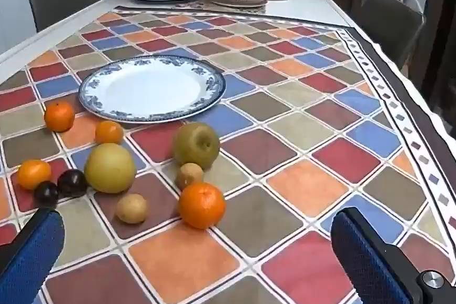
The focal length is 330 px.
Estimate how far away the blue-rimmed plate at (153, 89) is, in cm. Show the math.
Actual size ≈ 21.4 cm
Edge pixels: (79, 96), (224, 82)
Size in the image = sqrt((224 - 79)^2 + (96 - 82)^2) = 146 px
Depth = focal length * actual size / size in the image = 330 * 21.4 / 146 = 48.4 cm
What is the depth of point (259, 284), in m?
0.220
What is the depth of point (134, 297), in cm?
20.8
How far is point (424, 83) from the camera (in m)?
1.776
